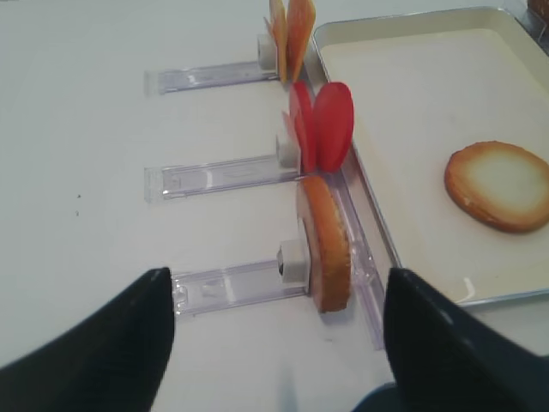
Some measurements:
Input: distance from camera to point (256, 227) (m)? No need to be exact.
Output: 0.37 meters
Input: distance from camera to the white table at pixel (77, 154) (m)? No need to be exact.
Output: 0.42 meters
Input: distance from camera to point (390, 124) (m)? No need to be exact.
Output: 0.44 meters
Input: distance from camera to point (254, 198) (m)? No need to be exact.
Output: 0.39 meters
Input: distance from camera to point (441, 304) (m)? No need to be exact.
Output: 0.09 meters
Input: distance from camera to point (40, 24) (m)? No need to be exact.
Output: 0.55 meters
